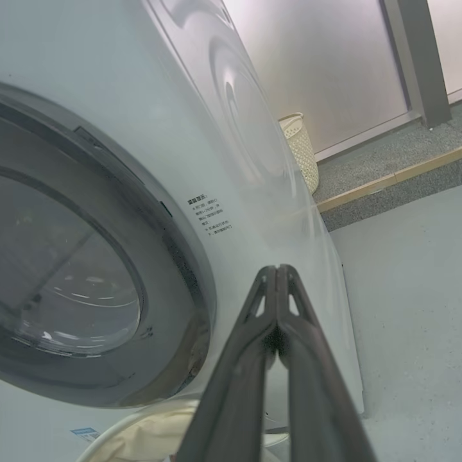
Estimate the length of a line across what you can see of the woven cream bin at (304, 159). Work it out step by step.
Physical size ≈ 24.3 cm
Edges: (290, 115), (314, 190)
Size in pixels = √((314 − 290)² + (190 − 115)²) = 79 px
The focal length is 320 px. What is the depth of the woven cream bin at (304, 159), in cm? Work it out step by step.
Distance from the camera = focal length × physical size ÷ size in pixels = 320 × 24.3 ÷ 79 = 98.4 cm
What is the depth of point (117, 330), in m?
0.478
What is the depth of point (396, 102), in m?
1.158
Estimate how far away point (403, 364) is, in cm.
58.1
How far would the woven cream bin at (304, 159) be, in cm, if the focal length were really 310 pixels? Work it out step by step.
Distance from the camera = focal length × physical size ÷ size in pixels = 310 × 24.3 ÷ 79 = 95.4 cm
